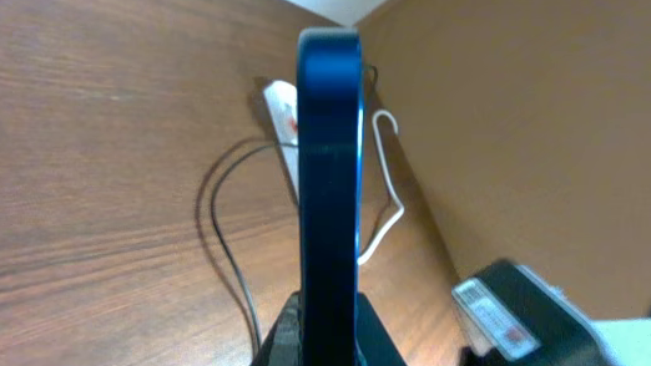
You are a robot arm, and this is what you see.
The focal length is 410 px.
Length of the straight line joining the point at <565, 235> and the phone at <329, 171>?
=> 83.1 cm
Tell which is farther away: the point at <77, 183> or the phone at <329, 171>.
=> The point at <77, 183>
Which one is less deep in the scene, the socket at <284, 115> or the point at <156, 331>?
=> The point at <156, 331>
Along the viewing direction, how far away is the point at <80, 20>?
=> 39.9 cm
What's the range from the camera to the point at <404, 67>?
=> 90.6 cm
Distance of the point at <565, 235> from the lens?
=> 74.9 cm
